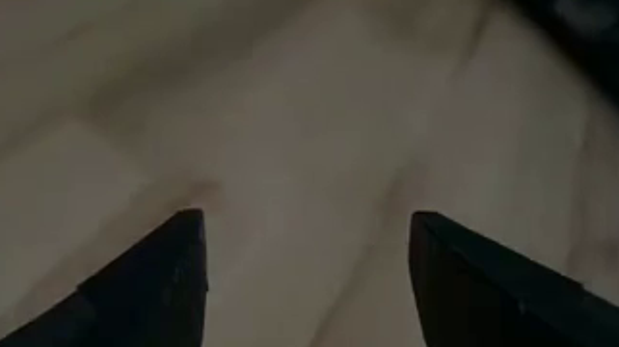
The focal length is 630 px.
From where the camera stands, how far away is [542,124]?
21.72 inches

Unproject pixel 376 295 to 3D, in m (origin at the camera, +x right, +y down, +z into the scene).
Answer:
(0.031, 0.058, 0.306)

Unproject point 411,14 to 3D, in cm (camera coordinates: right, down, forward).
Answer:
(8.2, -12.9, 50.8)

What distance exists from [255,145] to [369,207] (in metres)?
0.073

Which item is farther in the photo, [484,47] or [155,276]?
[484,47]

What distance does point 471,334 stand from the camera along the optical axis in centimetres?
8.4

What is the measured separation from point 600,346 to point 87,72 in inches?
9.57

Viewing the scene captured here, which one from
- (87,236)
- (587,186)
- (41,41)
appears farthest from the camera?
(587,186)

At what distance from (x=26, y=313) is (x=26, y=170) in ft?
0.177

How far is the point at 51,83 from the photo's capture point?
0.248 m

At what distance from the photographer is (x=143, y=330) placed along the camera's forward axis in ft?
0.220

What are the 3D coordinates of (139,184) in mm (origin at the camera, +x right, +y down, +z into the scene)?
(-70, 4, 251)

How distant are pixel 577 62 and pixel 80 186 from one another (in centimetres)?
61.1

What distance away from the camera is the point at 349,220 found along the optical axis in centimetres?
32.3

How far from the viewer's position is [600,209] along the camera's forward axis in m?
0.528

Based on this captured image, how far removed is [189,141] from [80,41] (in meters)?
0.067

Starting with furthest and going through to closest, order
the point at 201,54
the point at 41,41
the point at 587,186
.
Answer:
1. the point at 587,186
2. the point at 201,54
3. the point at 41,41

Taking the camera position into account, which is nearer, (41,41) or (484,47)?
(41,41)

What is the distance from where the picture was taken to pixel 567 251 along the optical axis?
452mm

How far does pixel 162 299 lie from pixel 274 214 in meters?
0.217

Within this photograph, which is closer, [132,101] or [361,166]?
[132,101]

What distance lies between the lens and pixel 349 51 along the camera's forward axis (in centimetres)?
41.6

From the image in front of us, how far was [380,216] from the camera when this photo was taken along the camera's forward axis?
1.120ft
